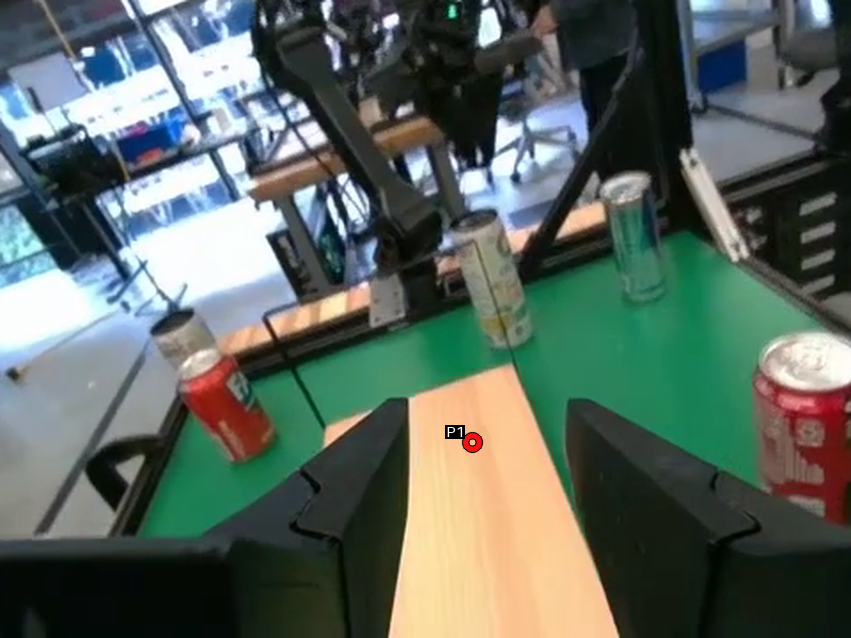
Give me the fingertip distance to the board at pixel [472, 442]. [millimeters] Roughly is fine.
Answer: About 396 millimeters.
